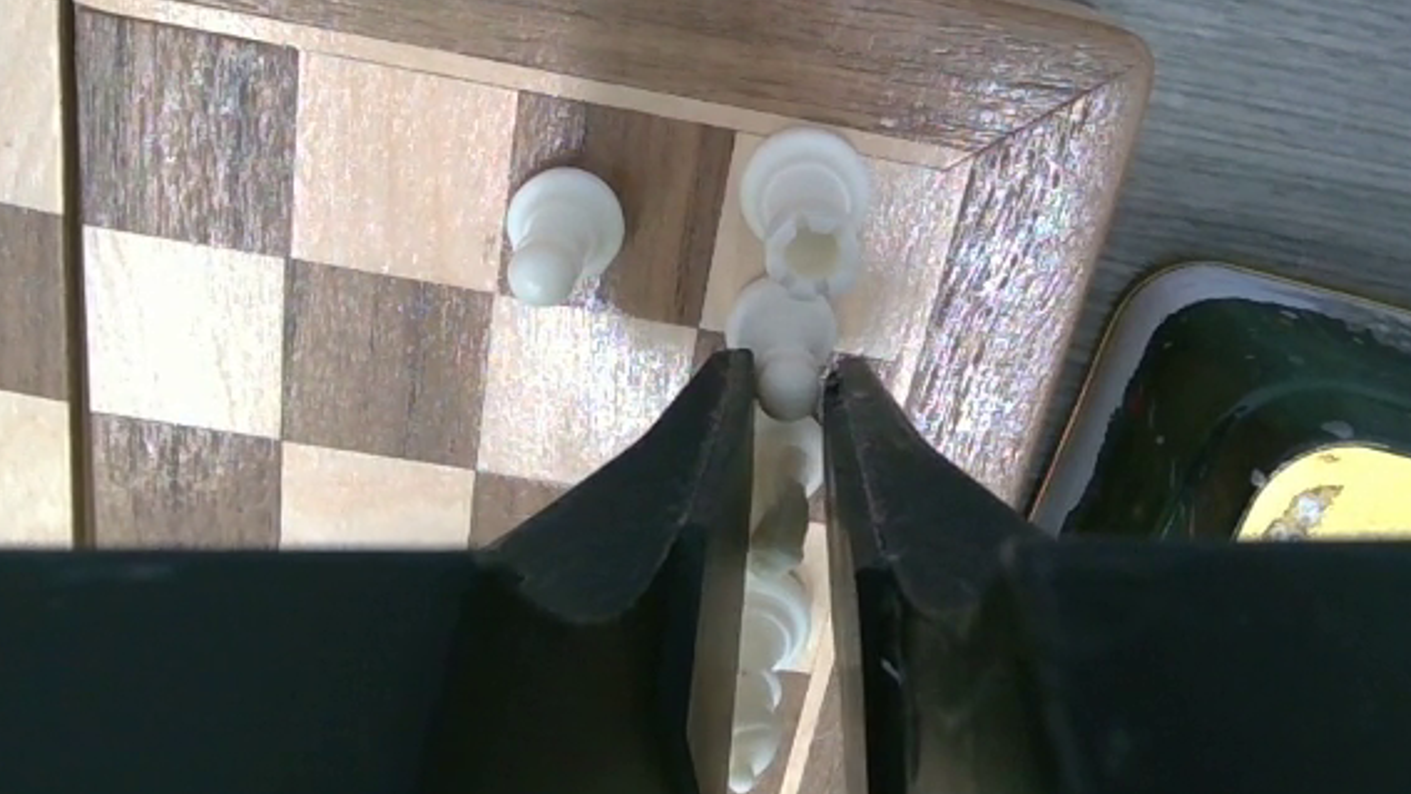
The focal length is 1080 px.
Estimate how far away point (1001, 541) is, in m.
0.08
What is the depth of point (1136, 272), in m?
0.18
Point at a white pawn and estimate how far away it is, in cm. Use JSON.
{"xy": [563, 210], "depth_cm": 14.5}
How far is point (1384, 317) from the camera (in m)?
0.18
